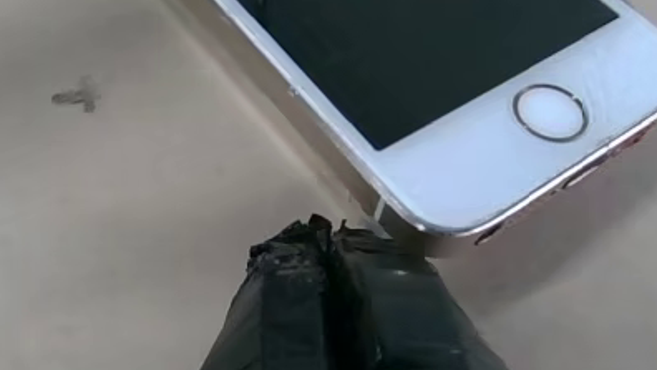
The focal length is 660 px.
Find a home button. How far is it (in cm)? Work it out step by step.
Pixel: (553, 111)
Opposite edges: (518, 94), (582, 132)
Size in pixels = sqrt((582 - 518)**2 + (132 - 94)**2) = 74 px
Actual size ~ 1.2 cm
Depth = focal length * actual size / size in pixels = 660 * 1.2 / 74 = 10.7 cm
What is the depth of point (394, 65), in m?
0.110
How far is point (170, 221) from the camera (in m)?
0.112
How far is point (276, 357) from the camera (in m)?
0.064
